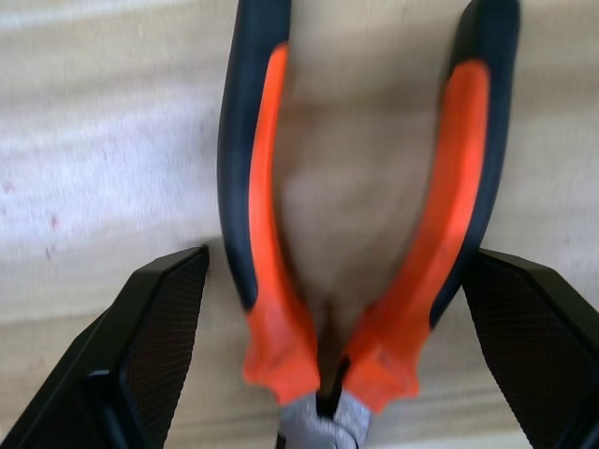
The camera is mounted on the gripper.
range to the pliers @ x=438, y=215: 8.8cm.
depth to the spot at x=467, y=133: 8.2cm.
distance camera to the spot at x=401, y=56: 9.5cm.
distance the pliers @ x=438, y=215 to the spot at x=152, y=56: 8.5cm.
viewer distance to the spot at x=98, y=78: 9.9cm.
